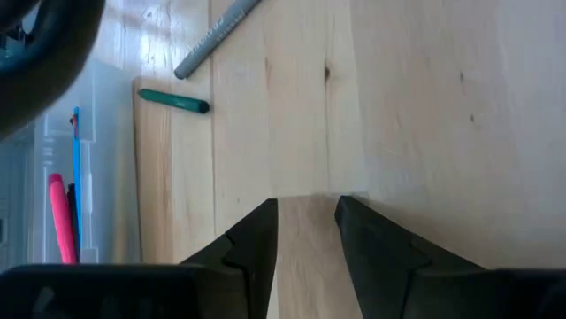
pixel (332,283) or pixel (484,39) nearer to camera Pixel (484,39)
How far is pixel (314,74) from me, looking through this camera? 10.3 cm
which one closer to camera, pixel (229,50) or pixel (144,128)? Pixel (229,50)
